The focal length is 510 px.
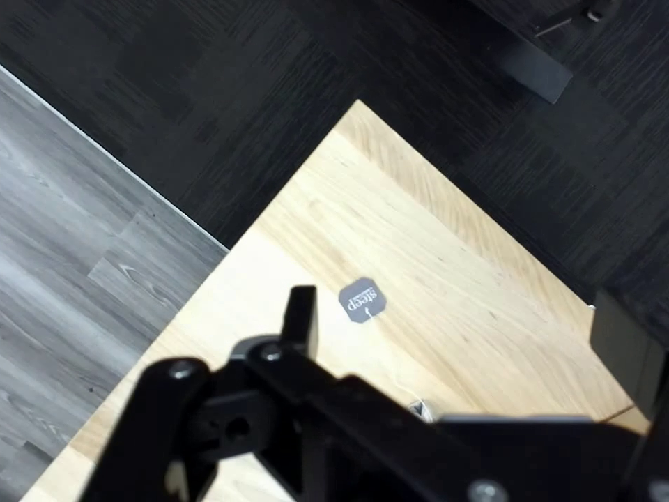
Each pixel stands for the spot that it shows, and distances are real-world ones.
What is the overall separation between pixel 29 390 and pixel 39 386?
1.06 inches

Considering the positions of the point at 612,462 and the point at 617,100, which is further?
the point at 617,100

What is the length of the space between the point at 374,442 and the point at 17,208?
4.558 feet

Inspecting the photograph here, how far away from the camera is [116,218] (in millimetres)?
1243

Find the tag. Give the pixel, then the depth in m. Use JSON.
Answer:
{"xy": [363, 300], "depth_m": 0.353}

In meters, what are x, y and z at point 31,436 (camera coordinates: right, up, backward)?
(-0.779, -0.478, -1.363)

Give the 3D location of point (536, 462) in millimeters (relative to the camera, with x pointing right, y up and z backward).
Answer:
(34, -35, -84)

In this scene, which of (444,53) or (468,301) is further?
(444,53)

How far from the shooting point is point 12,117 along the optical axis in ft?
3.941

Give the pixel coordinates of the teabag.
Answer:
[423,410]

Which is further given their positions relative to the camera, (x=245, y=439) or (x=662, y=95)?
(x=662, y=95)

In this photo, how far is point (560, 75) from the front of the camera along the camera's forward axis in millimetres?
1091

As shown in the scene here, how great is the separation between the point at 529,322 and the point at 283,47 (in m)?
0.979

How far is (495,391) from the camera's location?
36.4 cm

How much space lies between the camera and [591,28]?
3.708ft

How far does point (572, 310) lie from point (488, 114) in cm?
91.5

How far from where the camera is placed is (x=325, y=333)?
0.359 m

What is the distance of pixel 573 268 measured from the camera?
123.6 cm

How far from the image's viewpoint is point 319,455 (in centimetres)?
9.6
